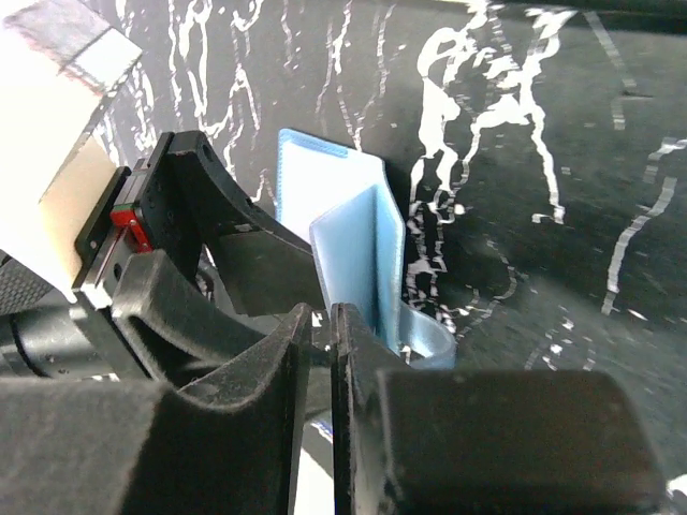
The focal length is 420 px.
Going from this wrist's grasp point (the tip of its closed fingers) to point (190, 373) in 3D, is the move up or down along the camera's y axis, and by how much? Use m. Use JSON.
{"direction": "down", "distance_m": 0.021}

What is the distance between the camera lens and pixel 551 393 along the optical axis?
0.110 feet

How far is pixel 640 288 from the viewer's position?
0.489 ft

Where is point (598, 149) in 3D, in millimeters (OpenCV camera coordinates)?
(88, -39, 144)

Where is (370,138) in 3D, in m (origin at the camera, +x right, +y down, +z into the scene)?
(0.013, -0.062, 0.213)

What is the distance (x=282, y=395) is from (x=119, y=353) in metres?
0.08

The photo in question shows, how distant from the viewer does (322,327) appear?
0.30 metres

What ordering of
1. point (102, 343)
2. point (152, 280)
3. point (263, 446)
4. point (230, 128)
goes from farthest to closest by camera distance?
point (230, 128)
point (102, 343)
point (152, 280)
point (263, 446)

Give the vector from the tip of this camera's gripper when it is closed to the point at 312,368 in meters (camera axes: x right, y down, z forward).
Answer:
(-0.004, 0.024, 0.012)

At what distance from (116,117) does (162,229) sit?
0.37 m

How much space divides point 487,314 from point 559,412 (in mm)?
174

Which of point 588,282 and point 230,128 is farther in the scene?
point 230,128

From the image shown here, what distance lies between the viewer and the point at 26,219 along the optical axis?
0.11 m

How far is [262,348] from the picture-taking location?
0.321ft

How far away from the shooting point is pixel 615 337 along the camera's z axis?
0.16 metres

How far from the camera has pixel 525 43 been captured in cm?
14.9

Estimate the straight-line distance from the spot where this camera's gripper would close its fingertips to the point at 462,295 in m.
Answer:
0.09

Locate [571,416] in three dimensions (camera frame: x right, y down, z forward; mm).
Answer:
(17, 12, 32)

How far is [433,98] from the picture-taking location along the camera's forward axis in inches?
7.15

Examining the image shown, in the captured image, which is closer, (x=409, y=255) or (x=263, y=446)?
(x=263, y=446)

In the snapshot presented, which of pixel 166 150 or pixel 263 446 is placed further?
pixel 166 150

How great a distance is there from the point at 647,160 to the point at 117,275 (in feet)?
0.57

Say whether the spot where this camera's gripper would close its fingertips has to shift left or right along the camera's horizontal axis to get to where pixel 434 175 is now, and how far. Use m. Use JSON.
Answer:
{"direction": "right", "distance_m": 0.049}

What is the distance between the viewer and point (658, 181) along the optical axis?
0.14 meters

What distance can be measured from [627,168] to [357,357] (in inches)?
4.58

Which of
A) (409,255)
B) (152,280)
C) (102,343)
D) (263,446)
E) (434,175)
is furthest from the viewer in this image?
(409,255)

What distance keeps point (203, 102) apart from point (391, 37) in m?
0.18
